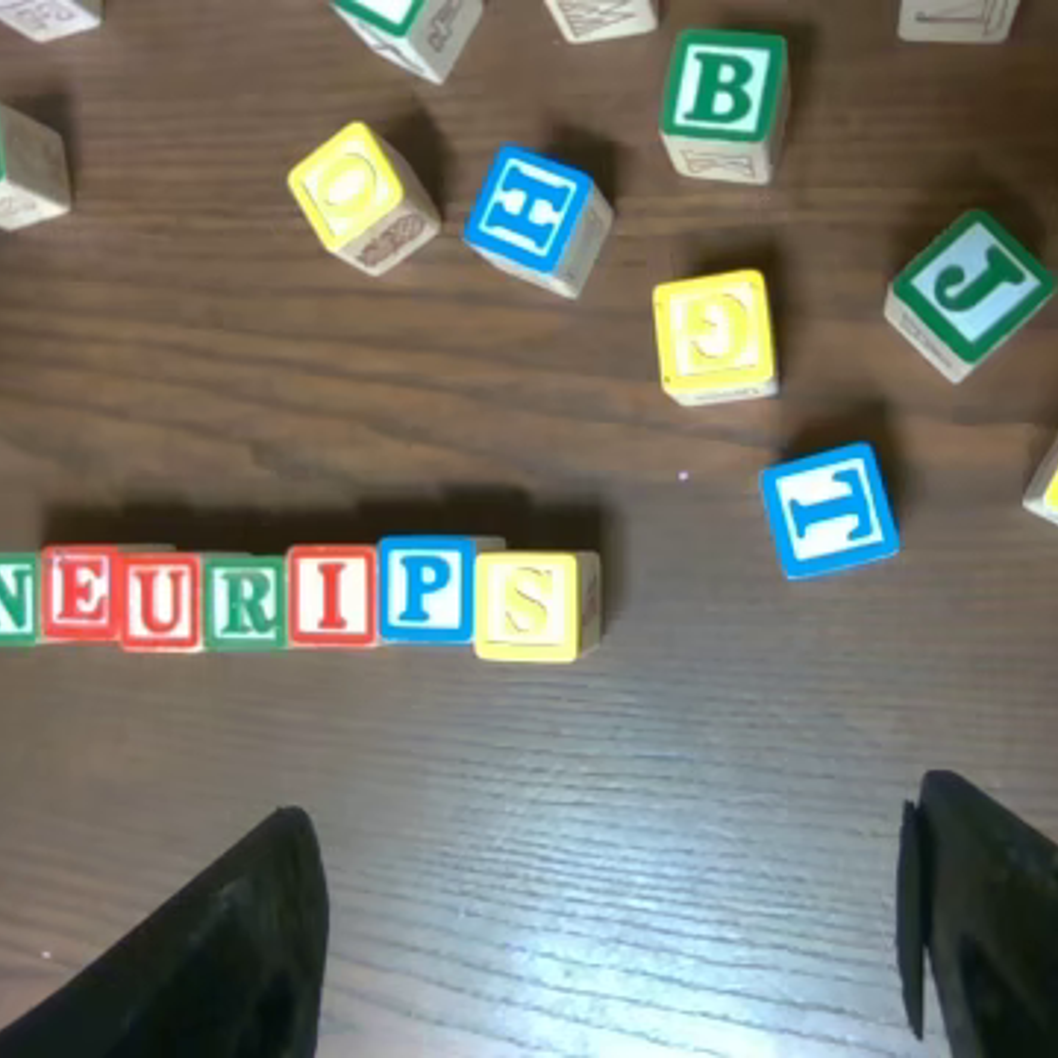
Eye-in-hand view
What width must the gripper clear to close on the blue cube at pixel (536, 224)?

38 millimetres

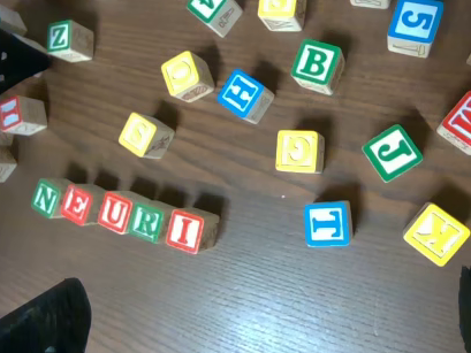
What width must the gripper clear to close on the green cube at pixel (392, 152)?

30 millimetres

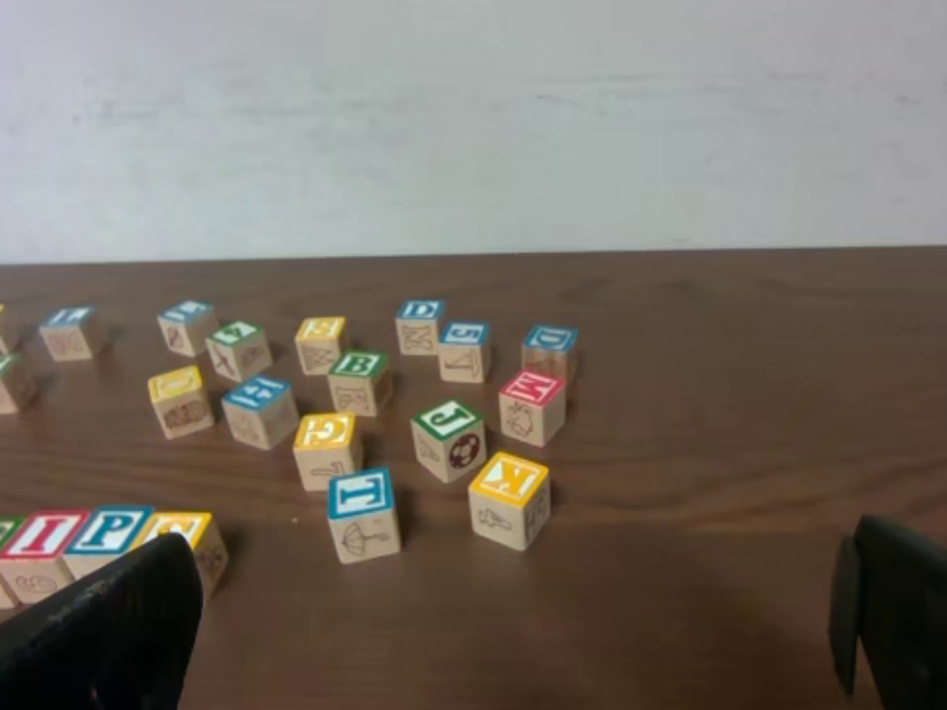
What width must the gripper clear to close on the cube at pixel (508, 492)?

42 millimetres

